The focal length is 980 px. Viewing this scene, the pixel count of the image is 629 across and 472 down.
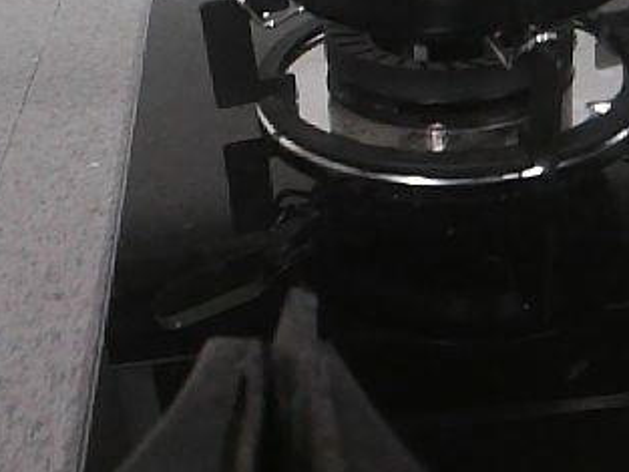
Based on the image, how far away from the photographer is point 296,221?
377 mm

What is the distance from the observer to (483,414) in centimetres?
28.8

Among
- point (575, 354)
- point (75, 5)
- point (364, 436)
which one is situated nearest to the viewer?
point (364, 436)

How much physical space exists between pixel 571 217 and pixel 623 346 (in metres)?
0.070

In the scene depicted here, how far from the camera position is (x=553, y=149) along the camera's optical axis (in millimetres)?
374

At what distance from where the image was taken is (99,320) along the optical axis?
34.3cm

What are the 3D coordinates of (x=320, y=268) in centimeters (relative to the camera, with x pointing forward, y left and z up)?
(35.1, -0.2, -1.1)

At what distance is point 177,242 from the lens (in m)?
0.373

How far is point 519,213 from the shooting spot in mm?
367

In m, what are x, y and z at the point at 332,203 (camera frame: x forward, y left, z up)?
(0.384, -0.007, 0.013)

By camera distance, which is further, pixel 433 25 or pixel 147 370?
pixel 433 25

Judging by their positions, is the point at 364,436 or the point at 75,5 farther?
the point at 75,5

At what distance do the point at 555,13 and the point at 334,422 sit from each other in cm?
28.3

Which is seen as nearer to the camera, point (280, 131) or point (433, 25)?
point (433, 25)

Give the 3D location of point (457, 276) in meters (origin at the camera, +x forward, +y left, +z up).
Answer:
(0.340, -0.049, -0.014)

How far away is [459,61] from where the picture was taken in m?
0.400

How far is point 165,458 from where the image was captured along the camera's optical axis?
0.291ft

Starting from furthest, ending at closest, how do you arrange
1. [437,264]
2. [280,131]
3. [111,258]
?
[280,131], [111,258], [437,264]

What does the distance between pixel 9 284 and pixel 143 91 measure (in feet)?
0.499

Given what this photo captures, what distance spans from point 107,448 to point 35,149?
0.202 meters

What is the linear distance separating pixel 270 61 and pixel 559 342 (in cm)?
19.8

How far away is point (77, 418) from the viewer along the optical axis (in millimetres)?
305

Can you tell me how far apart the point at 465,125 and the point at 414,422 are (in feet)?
0.496
